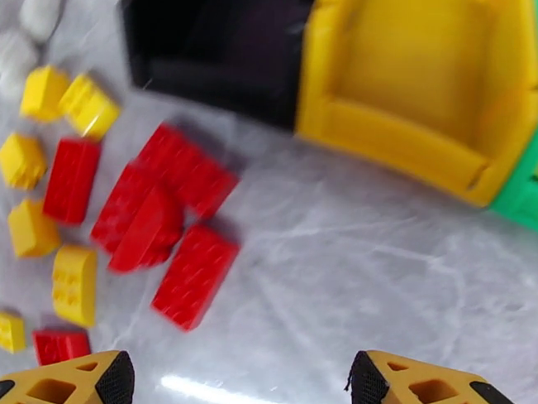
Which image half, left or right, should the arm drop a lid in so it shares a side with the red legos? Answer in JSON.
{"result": "left"}

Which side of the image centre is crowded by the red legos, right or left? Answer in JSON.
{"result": "left"}

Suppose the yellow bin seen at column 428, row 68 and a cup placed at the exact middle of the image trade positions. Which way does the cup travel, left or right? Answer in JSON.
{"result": "right"}

